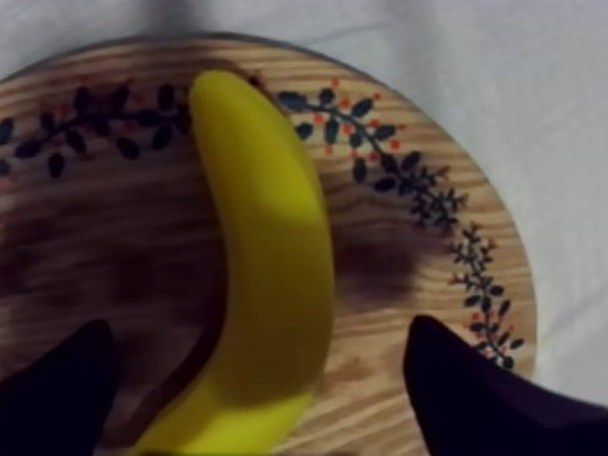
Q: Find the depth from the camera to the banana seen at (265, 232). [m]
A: 0.115
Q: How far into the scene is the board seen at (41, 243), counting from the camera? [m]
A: 0.130
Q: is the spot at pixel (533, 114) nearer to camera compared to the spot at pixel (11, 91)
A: no
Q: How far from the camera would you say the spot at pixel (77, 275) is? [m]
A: 0.138
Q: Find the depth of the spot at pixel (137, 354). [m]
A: 0.153
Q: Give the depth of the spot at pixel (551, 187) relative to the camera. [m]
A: 0.181
